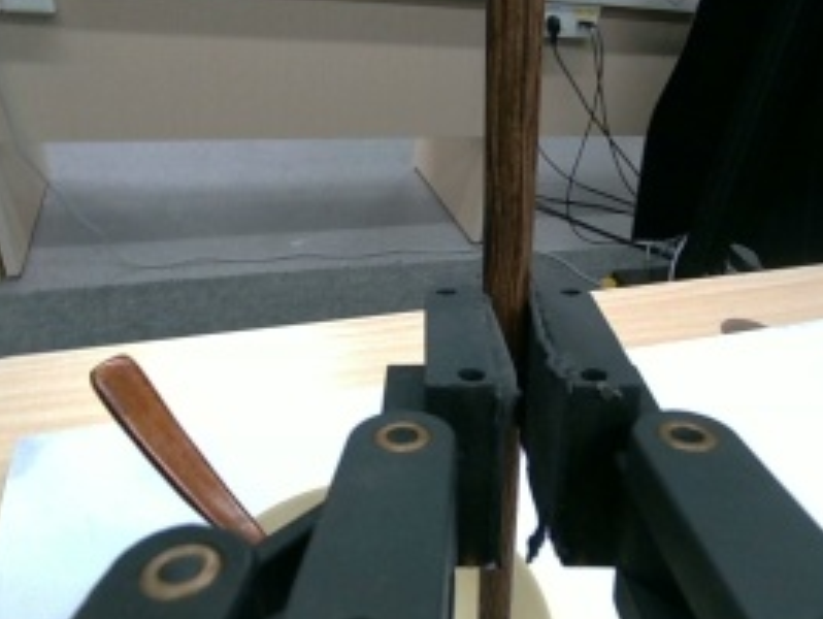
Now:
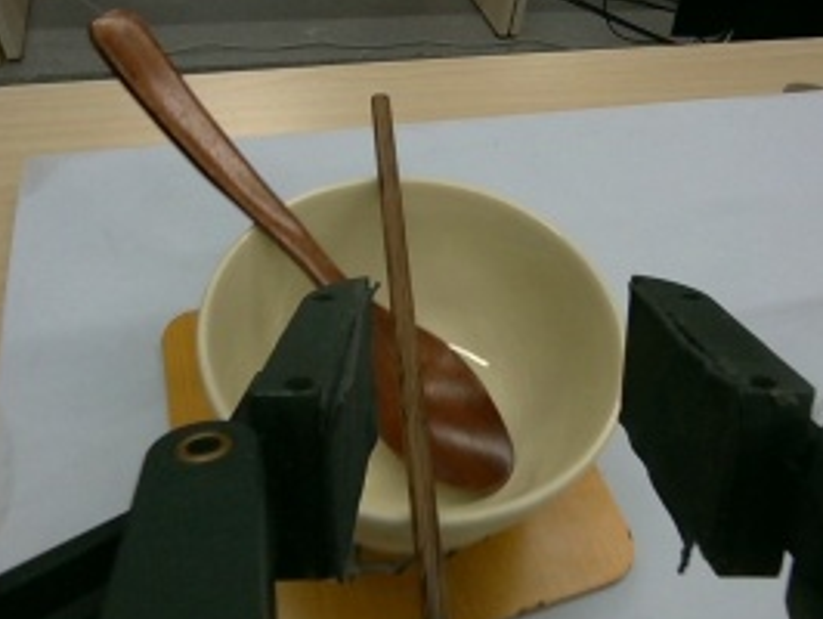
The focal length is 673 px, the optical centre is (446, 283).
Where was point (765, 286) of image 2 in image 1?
hidden
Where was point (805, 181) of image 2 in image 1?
[743, 424]
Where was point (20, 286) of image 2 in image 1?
out of view
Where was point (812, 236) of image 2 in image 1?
hidden
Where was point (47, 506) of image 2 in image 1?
out of view
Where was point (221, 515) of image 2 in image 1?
on the gripper
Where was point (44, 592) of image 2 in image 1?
on the gripper
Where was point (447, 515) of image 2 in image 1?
out of view
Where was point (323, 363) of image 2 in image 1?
on the gripper
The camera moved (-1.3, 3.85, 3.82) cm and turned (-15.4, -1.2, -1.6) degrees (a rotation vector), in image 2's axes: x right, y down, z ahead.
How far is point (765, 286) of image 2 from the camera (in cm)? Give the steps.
In image 1: hidden, so can't triangulate
Depth by eye ≈ 31.9 cm
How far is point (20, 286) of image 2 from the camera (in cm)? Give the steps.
In image 1: out of view, so can't triangulate
Depth by eye ≈ 26.4 cm
